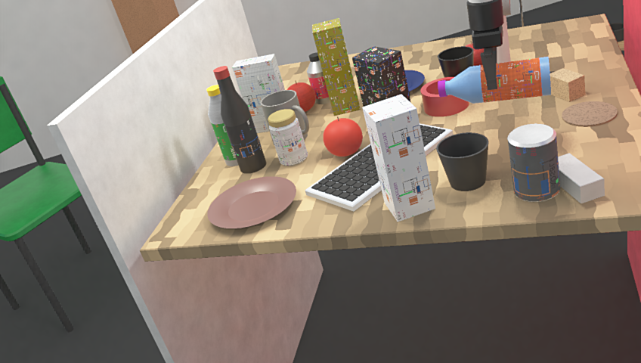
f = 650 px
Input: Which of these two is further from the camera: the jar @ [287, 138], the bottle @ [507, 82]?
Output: the jar
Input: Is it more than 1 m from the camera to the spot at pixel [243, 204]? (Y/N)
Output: Y
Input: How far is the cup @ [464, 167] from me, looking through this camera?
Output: 1.11 m
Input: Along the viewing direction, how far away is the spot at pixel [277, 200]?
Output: 1.27 m
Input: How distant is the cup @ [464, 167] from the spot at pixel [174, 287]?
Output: 0.69 m
